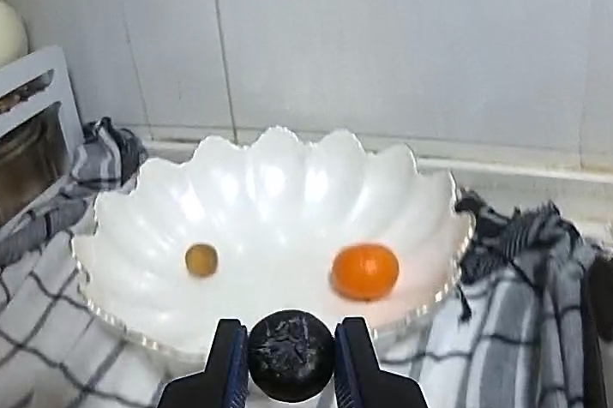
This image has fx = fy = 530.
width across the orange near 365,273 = 0.047 m.
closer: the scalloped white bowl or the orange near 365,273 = The orange.
